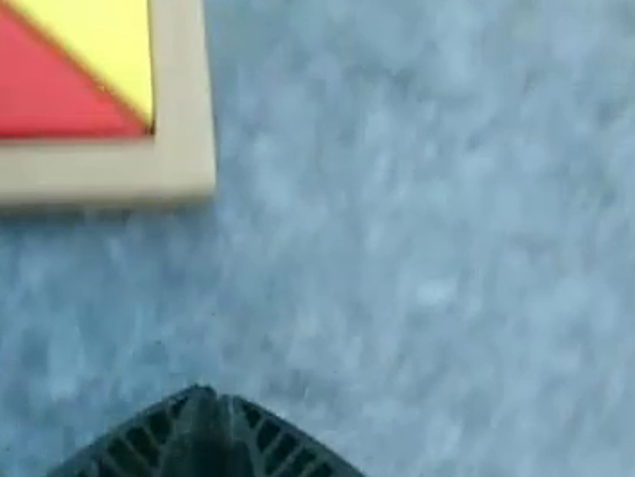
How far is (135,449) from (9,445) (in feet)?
0.112

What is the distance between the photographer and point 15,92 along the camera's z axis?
13.4cm

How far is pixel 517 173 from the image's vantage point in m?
0.159

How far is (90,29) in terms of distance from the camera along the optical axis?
0.141m

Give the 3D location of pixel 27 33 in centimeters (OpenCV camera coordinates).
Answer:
(-5.0, -3.5, 13.8)

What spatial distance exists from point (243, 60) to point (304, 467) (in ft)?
0.267

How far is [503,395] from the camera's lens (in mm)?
147

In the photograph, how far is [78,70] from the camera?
0.452 feet

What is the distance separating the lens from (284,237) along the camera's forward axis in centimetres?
14.7

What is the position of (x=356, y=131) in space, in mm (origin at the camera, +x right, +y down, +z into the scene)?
(7, -20, 155)

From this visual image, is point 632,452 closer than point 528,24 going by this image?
Yes

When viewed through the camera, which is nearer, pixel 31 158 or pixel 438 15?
pixel 31 158

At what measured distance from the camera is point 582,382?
15.0 cm

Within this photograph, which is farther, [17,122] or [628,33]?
[628,33]

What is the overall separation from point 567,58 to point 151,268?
9.4 cm

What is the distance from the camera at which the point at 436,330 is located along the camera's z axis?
0.485 feet

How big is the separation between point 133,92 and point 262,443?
0.065m

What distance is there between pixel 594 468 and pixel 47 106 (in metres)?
0.115

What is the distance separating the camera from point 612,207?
0.161m

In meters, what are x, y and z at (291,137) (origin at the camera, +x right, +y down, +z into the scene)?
(-0.005, -0.019, 0.152)

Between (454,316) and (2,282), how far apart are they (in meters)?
0.080
